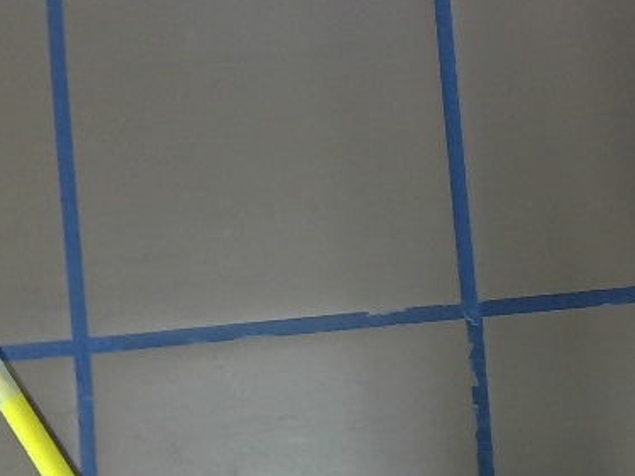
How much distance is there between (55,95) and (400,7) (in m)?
0.217

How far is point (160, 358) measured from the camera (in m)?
0.483

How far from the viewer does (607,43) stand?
472mm

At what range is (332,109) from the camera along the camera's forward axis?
48.5cm

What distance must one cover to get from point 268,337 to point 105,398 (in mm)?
104

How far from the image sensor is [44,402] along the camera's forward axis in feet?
1.598

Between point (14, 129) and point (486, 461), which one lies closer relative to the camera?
point (486, 461)

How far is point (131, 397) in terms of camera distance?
482 mm

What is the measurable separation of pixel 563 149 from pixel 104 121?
279 millimetres

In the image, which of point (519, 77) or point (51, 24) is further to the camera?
point (51, 24)

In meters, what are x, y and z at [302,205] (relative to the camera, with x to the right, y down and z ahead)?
(-0.009, -0.019, 0.482)

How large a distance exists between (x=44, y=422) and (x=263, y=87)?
0.794 feet

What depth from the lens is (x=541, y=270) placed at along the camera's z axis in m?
0.464

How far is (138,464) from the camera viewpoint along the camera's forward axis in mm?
478

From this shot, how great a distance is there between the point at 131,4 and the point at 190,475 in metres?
0.288

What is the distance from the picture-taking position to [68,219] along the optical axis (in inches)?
19.49

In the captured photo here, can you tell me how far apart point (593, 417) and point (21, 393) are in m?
0.346

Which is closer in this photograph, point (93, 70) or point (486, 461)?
point (486, 461)

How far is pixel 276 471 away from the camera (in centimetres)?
47.0

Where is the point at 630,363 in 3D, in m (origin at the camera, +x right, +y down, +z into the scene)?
(0.189, 0.075, 0.454)

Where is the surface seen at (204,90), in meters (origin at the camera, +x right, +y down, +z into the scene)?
(-0.068, -0.089, 0.494)
